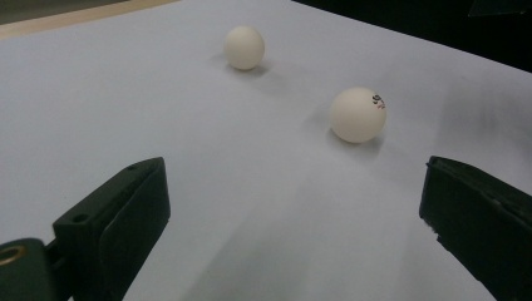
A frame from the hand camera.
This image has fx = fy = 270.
The breadth of the printed ping-pong ball at (x=356, y=112) is about 3.6 centimeters.
The camera sees the printed ping-pong ball at (x=356, y=112) at a depth of 18.1 centimeters.
